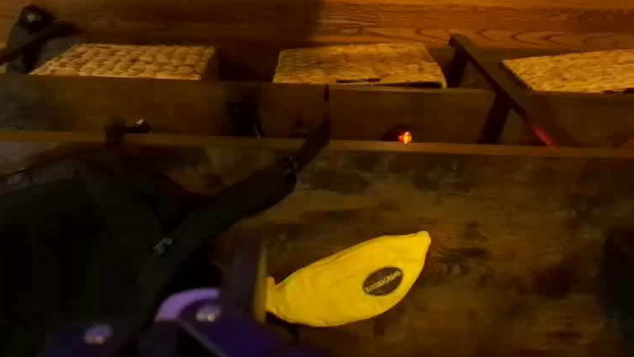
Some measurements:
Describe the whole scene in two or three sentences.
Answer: A yellow banana-shaped pouch with a dark oval label lies on a dark wooden surface in dim, warm light. A black bag or similar dark fabric item with a strap is on the left, and part of a purple device shows at the bottom edge. Woven, straw-coloured surfaces that look like seats are lined up along the top.
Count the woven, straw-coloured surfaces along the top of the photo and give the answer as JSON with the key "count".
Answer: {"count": 3}
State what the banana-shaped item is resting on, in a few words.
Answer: A dark wooden surface
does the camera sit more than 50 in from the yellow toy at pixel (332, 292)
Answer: Nope
